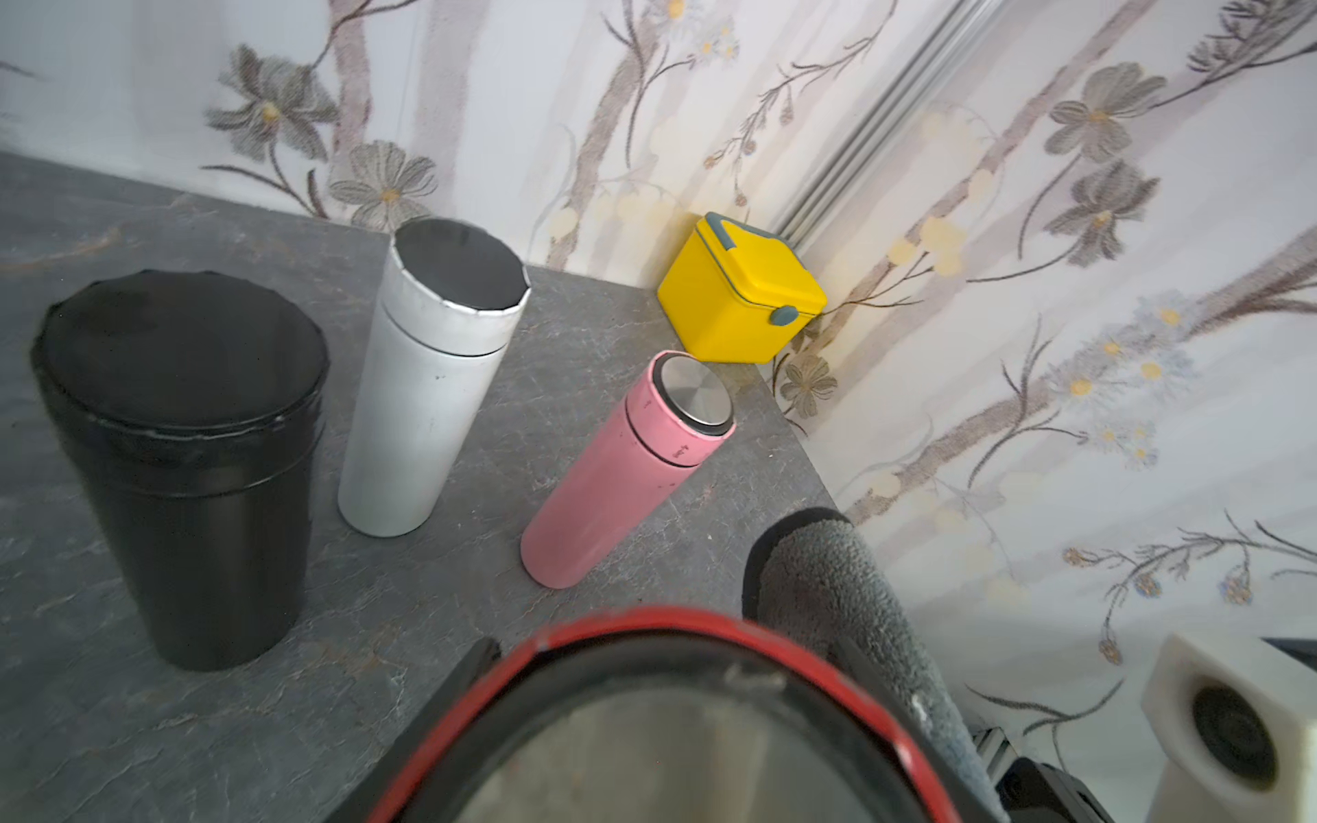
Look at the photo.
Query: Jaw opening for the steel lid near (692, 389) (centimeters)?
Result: 5.5cm wide.
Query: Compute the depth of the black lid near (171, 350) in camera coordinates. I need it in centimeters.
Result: About 13.3cm.
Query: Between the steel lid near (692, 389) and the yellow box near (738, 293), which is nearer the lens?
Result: It looks like the steel lid is nearer.
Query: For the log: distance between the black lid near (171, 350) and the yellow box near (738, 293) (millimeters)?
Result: About 567mm.
